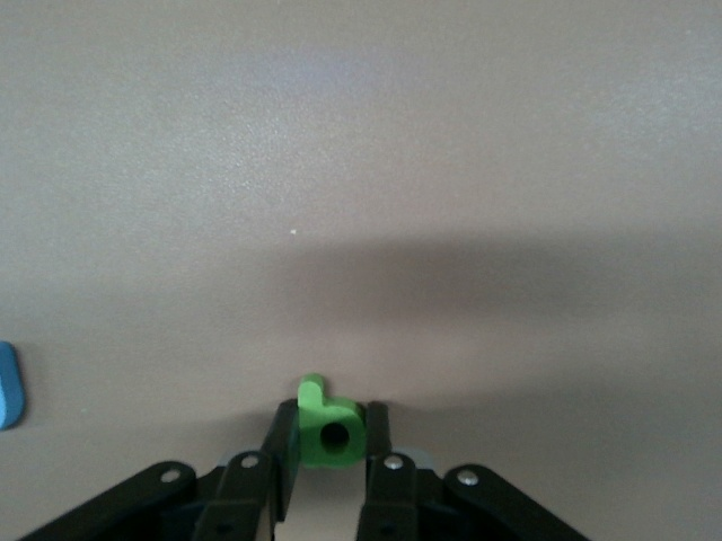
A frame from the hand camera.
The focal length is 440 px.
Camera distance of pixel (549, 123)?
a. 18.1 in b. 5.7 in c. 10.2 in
b.
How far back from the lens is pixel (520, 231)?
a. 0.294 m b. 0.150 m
b.
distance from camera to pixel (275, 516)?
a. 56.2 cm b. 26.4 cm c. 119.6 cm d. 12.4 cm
d.
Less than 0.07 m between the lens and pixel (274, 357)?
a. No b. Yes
a.
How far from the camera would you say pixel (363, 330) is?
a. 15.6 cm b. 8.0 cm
a.
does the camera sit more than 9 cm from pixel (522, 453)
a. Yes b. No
a.
